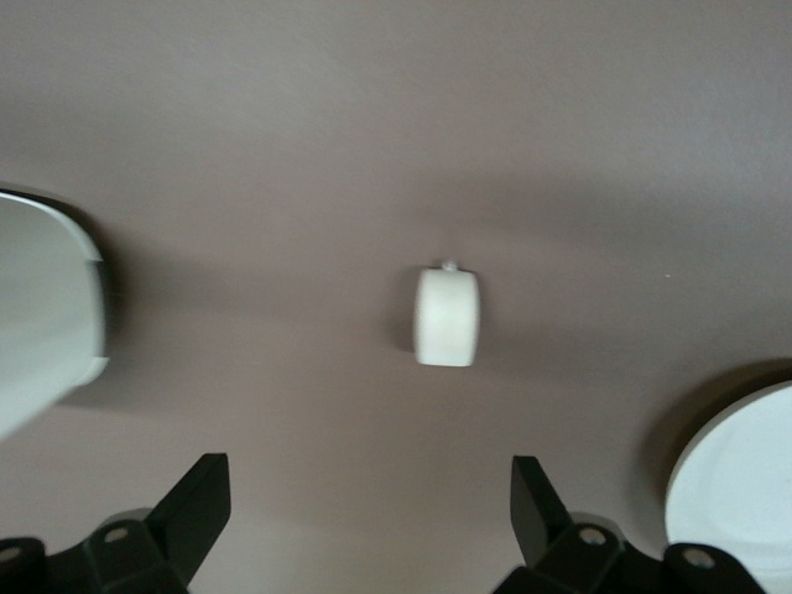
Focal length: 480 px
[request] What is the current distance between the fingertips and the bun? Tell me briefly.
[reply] roughly 14.3 cm
